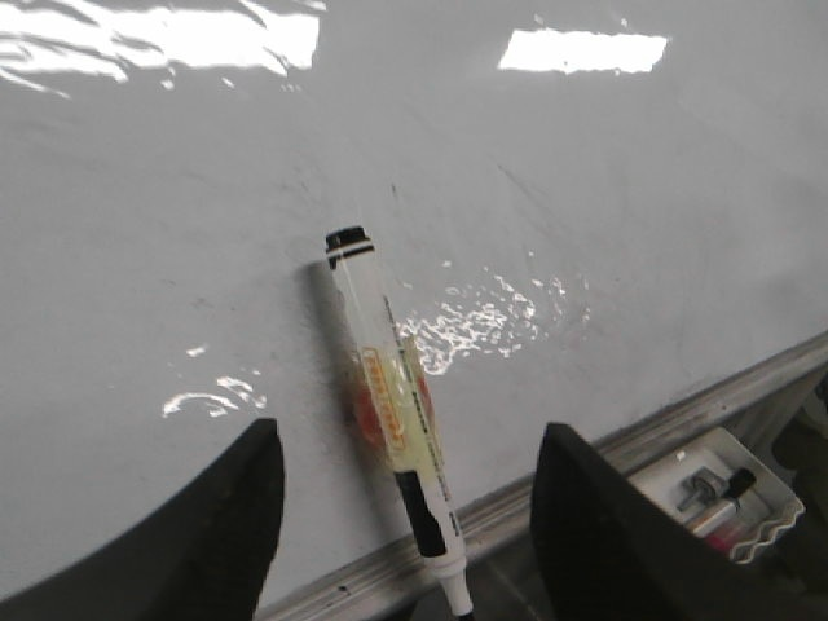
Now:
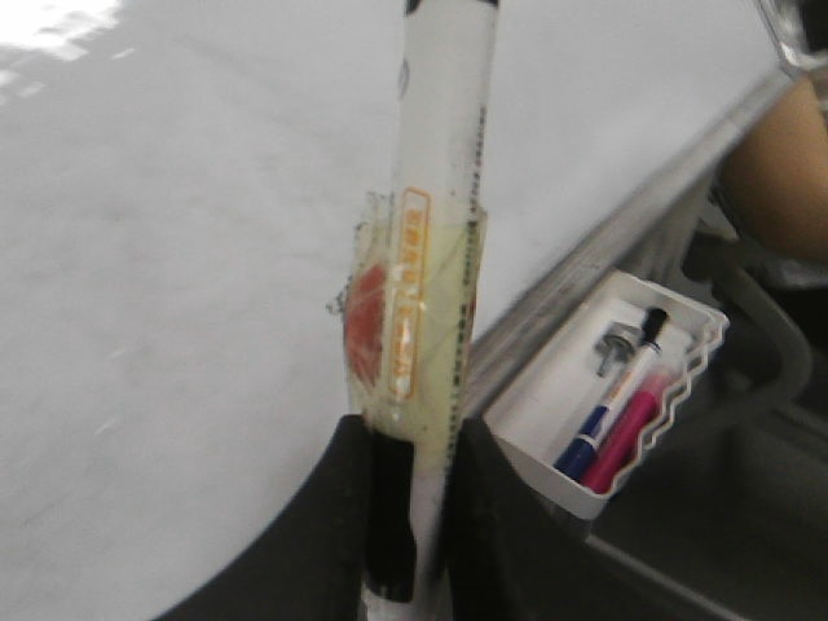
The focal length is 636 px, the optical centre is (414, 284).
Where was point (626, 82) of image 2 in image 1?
[784, 274]
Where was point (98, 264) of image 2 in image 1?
[445, 293]
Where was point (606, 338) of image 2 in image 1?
[694, 479]
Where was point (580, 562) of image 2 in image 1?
on the gripper
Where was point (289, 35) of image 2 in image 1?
[569, 179]
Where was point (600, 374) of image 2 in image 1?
[680, 509]
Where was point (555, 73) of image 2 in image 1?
[732, 252]
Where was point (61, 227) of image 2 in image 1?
[435, 265]
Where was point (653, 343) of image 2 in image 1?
[736, 500]
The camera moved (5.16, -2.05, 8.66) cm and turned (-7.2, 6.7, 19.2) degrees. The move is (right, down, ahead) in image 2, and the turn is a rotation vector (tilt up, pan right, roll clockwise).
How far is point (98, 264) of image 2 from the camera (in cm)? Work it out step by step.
Same point in image 1: (445, 293)
Lens distortion: small
Without the rotation = (445, 293) rotated by (7.2, -6.7, -19.2) degrees = (360, 216)
Parallax in x = 360 − 98 = 262 px
Pixels from centre = 360 − 414 = -54 px
Depth = (focal length × move right − pixels from centre × move ahead) ÷ parallax = (636 × 5.16 − (-54) × 8.66) ÷ 262 = (3281.76 − (-467.64)) ÷ 262 = 3749.4 ÷ 262 = 14.3 cm
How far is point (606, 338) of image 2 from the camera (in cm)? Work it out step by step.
Same point in image 1: (694, 479)
Lens distortion: small
Without the rotation = (694, 479) rotated by (7.2, -6.7, -19.2) degrees = (637, 306)
Parallax in y = 306 − 338 = -32 px
Pixels from centre = 306 − 284 = 22 px
Depth = (focal length × move down − pixels from centre × move ahead) ÷ parallax = (636 × (-2.05) − 22 × 8.66) ÷ (-32) = (-1303.8 − 190.52) ÷ (-32) = -1494.32 ÷ (-32) = 46.7 cm
